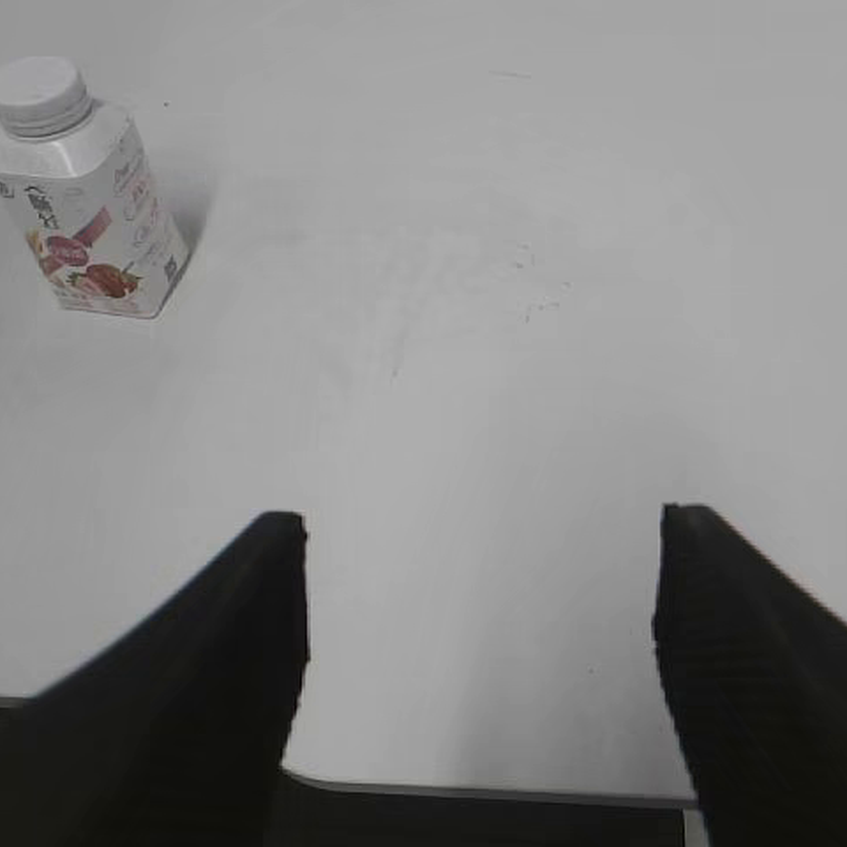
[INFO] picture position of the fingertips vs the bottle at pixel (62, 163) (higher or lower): Lower
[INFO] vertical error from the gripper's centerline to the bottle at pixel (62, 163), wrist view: Up 5 mm
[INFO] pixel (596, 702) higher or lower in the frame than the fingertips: Lower
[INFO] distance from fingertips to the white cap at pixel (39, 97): 350 mm
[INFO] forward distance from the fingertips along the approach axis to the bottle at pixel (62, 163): 298 mm
